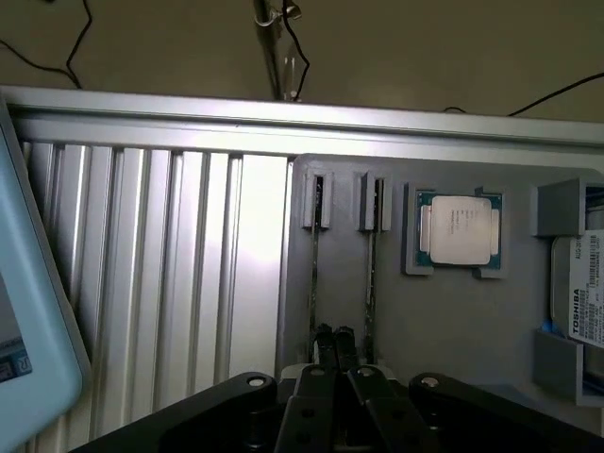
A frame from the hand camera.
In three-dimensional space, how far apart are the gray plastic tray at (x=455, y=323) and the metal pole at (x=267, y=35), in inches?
15.5
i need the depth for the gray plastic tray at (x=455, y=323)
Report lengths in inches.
9.3
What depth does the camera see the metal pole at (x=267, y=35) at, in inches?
17.8
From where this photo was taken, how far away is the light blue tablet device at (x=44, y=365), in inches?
8.0
